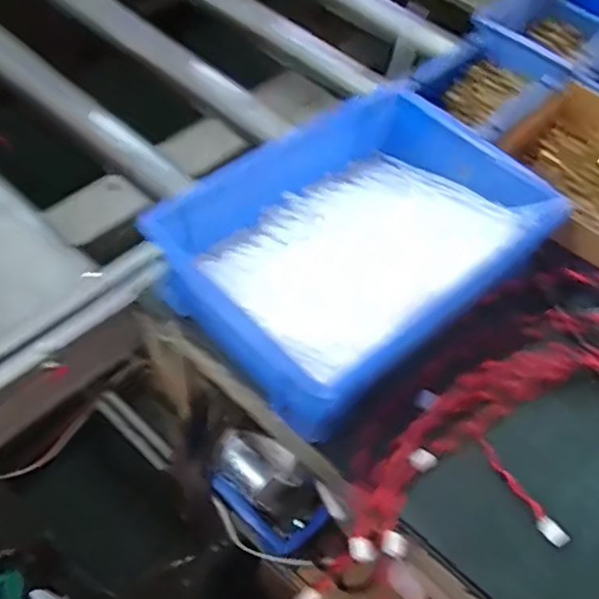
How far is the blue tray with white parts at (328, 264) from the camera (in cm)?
52.7
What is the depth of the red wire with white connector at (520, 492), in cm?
45.9
